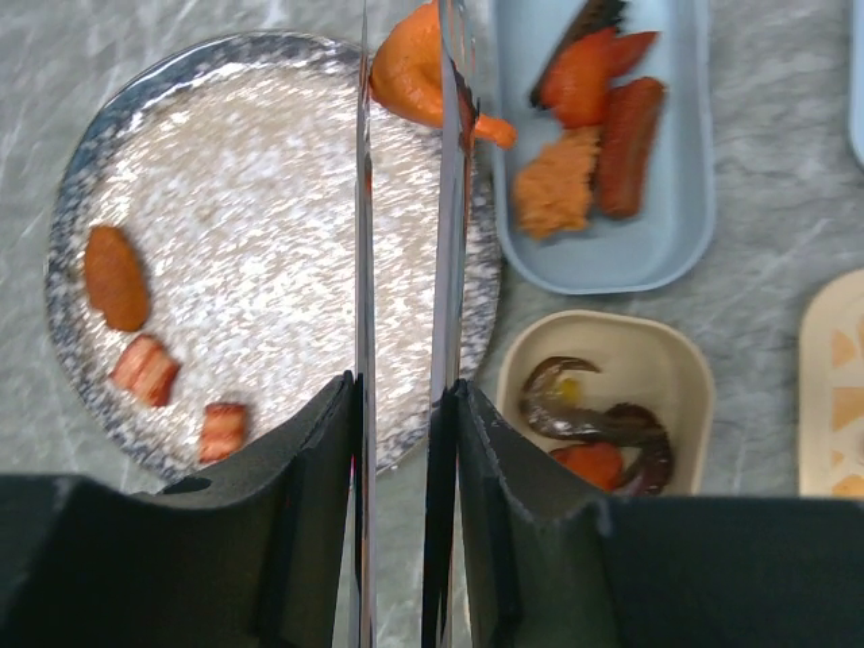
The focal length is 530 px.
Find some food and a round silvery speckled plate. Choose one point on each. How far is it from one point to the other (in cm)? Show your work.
Food: pixel (115, 284), depth ≈ 31.0 cm
Round silvery speckled plate: pixel (218, 158), depth ≈ 31.6 cm
Difference in the image plane ≈ 9.6 cm
Depth difference = 31.6 - 31.0 = 0.6 cm
Distance = √(difference in the image plane² + depth difference²) = √(9.6² + 0.6²) = 9.6 cm
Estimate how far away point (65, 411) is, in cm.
34.4
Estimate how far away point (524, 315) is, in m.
0.304
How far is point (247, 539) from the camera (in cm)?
6.0
